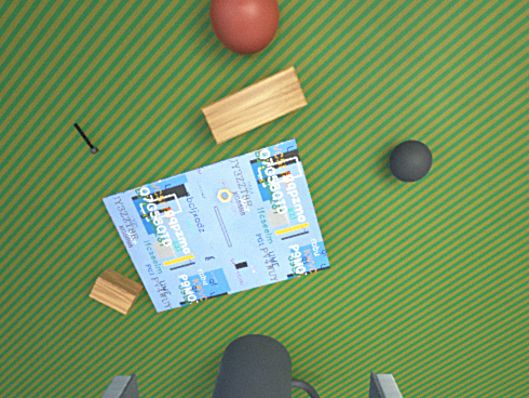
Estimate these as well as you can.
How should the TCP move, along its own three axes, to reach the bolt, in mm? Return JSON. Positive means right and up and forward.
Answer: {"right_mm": -185, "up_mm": 85, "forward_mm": 263}
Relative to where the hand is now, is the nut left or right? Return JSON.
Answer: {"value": "left"}
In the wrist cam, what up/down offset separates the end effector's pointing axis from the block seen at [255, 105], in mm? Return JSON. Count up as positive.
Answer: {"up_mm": 115}
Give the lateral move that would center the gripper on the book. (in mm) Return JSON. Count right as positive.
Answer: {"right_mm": -56}
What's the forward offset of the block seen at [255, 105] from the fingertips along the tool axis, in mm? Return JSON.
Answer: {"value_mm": 215}
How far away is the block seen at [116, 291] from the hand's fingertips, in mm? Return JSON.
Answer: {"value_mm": 317}
